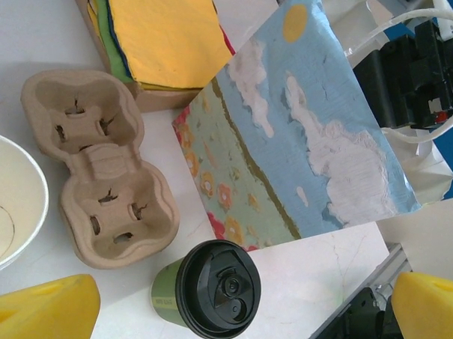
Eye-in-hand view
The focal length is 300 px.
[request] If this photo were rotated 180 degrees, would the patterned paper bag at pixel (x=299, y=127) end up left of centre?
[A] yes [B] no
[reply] A
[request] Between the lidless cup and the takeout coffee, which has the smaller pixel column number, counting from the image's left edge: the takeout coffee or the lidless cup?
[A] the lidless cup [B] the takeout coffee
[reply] A
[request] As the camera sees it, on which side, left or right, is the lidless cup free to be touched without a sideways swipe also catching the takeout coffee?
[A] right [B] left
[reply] B
